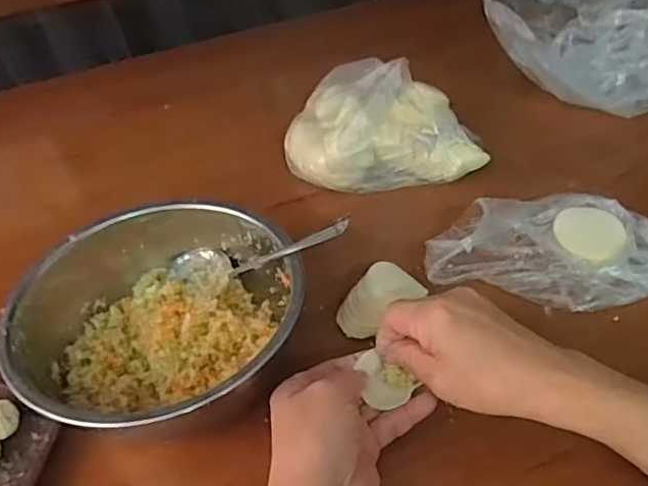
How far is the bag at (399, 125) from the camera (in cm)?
57.4
